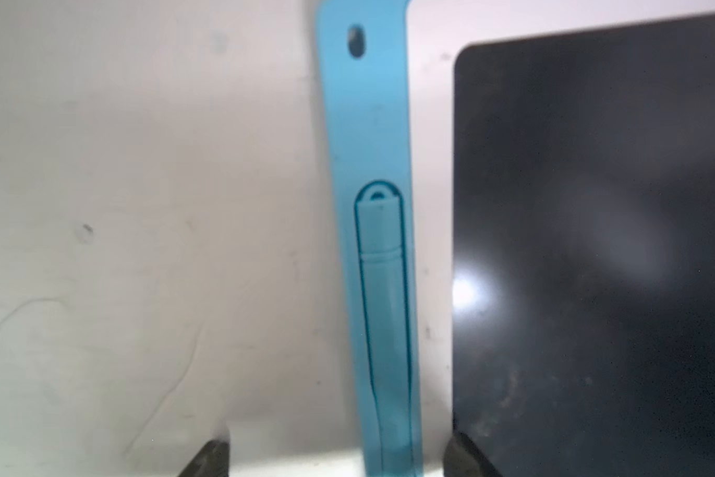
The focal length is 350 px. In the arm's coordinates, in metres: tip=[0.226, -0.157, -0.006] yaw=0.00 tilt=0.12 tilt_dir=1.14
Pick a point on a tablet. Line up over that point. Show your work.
Tablet: pixel (584, 134)
Where the gripper would land: (337, 452)
Offset right in the picture ≈ 0.046 m
Offset up in the picture ≈ 0.077 m
Picture right, in the arm's axes = (cos(yaw), sin(yaw)) = (cos(0.00), sin(0.00)) = (1.000, 0.000)
Picture up, in the arm's axes = (-sin(yaw), cos(yaw)) = (0.000, 1.000)
Move = offset right * picture right + offset up * picture up = 0.046 * (1.000, 0.000) + 0.077 * (0.000, 1.000) = (0.046, 0.077) m
Goal = tip + move = (0.226, -0.157) + (0.046, 0.077) = (0.272, -0.080) m
Distance to move = sqrt(0.046^2 + 0.077^2) = 0.090 m
Lined up before moving (within 0.02 m)? 0.090 >= 0.02, so no
